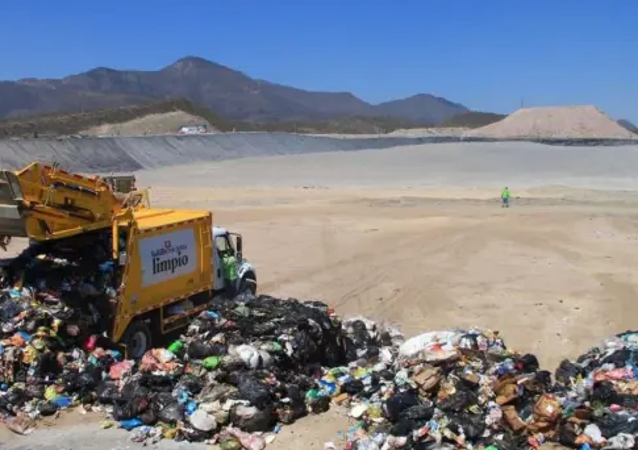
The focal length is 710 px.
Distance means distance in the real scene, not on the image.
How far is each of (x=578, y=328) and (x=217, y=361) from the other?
8503mm

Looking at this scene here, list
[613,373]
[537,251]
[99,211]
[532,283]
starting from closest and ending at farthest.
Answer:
[613,373] → [99,211] → [532,283] → [537,251]

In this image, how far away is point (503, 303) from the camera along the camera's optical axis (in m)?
17.0

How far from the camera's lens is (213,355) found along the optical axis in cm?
1021

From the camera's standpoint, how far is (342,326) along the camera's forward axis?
13.0 m

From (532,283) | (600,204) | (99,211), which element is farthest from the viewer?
(600,204)

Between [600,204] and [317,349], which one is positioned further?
[600,204]

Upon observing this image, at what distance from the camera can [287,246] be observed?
952 inches

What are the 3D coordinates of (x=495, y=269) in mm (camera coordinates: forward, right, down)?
(20769, 5089, 1273)

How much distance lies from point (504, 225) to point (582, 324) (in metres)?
12.8

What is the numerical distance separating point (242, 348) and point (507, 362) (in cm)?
364

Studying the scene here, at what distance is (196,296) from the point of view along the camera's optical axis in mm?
12888

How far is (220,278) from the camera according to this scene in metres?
13.4

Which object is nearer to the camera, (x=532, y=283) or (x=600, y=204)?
(x=532, y=283)

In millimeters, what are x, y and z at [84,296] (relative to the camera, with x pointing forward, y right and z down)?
(10751, -3553, 1088)

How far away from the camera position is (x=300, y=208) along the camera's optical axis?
33.2m

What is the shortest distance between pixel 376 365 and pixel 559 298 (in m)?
8.32

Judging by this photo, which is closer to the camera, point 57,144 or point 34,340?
point 34,340

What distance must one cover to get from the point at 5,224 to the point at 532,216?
24382mm

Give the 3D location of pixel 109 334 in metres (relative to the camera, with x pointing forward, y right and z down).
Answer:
(10.85, -3.20, 1.68)

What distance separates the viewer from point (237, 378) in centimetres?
951

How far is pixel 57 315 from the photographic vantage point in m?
10.2

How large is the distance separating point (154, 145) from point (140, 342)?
55.3 metres
